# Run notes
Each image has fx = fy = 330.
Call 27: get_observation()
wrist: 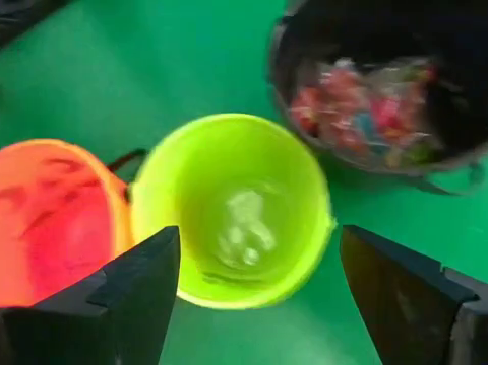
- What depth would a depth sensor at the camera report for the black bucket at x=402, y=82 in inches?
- 12.3 inches
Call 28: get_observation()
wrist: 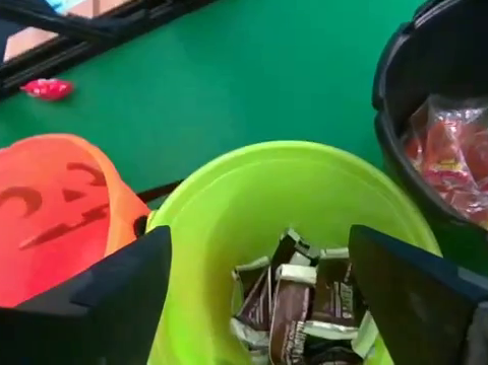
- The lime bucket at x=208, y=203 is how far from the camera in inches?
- 8.2 inches
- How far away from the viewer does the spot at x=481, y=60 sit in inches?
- 8.4 inches
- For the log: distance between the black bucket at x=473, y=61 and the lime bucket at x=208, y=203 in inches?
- 7.6 inches
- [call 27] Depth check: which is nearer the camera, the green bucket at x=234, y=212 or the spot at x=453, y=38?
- the spot at x=453, y=38
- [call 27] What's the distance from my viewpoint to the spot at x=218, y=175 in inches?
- 13.5 inches
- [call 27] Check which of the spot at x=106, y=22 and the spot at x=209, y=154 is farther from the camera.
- the spot at x=106, y=22
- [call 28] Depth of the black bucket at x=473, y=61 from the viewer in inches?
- 8.4 inches
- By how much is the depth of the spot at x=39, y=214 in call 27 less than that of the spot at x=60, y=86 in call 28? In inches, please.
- 4.4 inches
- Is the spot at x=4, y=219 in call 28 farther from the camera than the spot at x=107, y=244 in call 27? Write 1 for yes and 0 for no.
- 0
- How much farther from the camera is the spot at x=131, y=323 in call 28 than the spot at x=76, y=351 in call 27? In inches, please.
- 1.0 inches
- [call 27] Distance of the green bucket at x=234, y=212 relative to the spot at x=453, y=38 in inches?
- 10.0 inches
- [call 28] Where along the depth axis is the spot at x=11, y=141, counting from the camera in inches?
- 17.8 inches
